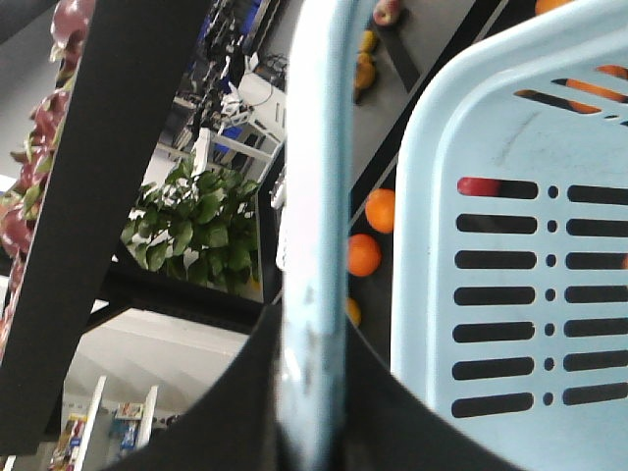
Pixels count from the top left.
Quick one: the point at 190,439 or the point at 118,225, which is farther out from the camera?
point at 118,225
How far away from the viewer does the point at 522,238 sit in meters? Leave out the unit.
0.252
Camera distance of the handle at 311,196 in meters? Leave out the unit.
0.077
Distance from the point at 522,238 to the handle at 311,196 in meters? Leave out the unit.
0.209
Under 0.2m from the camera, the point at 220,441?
Yes.
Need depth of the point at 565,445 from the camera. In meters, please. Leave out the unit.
0.219
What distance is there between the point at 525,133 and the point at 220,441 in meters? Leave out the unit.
0.203
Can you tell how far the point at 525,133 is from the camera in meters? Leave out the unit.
0.221
